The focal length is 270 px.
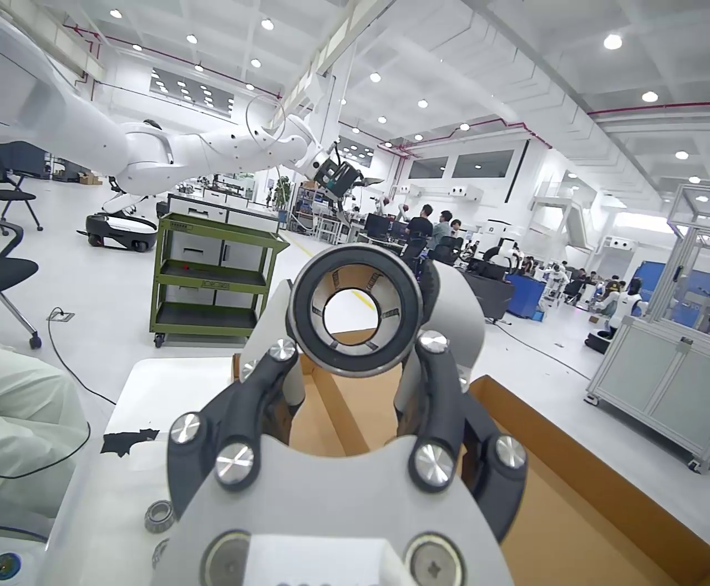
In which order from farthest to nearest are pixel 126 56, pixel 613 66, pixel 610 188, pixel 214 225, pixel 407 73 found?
pixel 126 56 > pixel 610 188 > pixel 407 73 > pixel 613 66 > pixel 214 225

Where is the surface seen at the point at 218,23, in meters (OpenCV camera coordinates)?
(-2.209, -4.518, 4.259)

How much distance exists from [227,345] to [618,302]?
5.62m

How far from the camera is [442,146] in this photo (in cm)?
669.1

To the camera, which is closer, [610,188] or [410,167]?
[610,188]

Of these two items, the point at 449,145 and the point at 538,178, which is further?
the point at 449,145

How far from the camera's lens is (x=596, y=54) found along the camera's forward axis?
2.61m

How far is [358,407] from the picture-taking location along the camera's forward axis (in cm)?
53.3

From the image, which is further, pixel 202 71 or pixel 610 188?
pixel 202 71

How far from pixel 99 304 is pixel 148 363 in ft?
5.51

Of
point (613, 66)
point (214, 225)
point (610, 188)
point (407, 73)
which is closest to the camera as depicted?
point (214, 225)

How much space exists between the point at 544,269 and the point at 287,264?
4472 mm

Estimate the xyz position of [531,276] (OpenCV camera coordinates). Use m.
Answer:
(3.170, -0.125, 4.418)

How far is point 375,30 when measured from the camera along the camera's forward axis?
339.0 centimetres

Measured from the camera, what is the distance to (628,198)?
4761mm

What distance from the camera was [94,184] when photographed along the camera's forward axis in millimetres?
5130

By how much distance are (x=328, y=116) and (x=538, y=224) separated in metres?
4.59

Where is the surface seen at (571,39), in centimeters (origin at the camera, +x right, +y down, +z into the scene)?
(250.5, -271.2, 258.4)

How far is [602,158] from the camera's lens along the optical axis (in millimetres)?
4114

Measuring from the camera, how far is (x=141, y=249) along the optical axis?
285.0cm

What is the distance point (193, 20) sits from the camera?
4.30 meters

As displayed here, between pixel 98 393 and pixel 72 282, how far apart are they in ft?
4.33

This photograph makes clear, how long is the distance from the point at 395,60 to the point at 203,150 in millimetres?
4910
